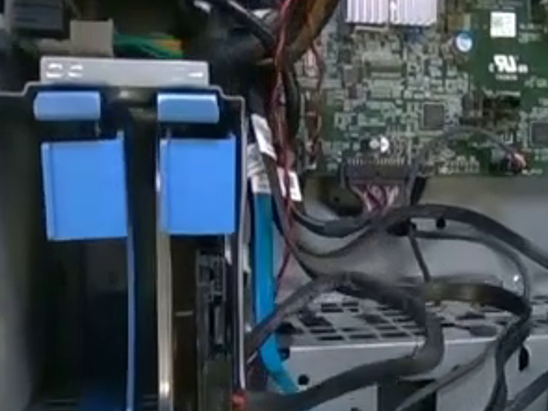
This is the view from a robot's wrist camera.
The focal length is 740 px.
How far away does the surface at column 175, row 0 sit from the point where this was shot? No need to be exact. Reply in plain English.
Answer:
The surface at column 175, row 0 lies at roughly 33cm from the camera.
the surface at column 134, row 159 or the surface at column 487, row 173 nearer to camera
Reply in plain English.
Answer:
Between the surface at column 134, row 159 and the surface at column 487, row 173, the one more in the foreground is the surface at column 134, row 159.
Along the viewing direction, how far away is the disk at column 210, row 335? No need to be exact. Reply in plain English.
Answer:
In camera coordinates, the disk at column 210, row 335 has a depth of 21cm.
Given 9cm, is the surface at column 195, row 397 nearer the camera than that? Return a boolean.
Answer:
false
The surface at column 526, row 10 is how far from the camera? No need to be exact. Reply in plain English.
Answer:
The photo places the surface at column 526, row 10 at a depth of 36cm.
